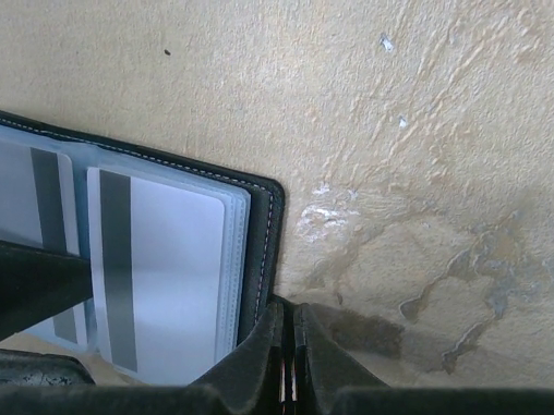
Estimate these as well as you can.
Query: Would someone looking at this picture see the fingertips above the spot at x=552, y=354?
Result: Yes
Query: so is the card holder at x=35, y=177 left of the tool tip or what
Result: Yes
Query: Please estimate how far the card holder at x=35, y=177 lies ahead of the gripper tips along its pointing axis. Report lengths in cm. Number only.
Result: 4.8
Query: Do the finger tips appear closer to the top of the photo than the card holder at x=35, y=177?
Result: No
